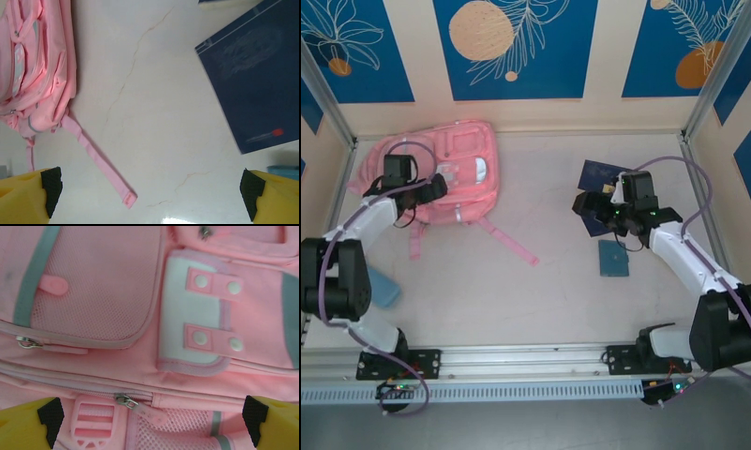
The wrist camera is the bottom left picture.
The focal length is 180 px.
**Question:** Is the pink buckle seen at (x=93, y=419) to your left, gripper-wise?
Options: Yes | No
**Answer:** Yes

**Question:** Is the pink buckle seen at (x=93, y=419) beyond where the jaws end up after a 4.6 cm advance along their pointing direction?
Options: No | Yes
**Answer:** No

